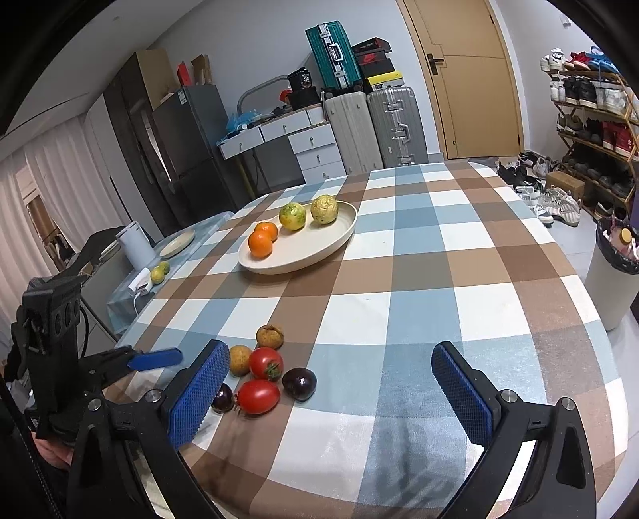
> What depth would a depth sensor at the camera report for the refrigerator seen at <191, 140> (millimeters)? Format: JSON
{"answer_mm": 1784}
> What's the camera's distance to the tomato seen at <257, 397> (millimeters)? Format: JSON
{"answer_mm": 171}
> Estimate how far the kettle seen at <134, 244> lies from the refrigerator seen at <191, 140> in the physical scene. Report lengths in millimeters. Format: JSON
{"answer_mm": 1455}
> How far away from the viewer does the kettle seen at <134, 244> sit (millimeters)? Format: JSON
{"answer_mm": 935}
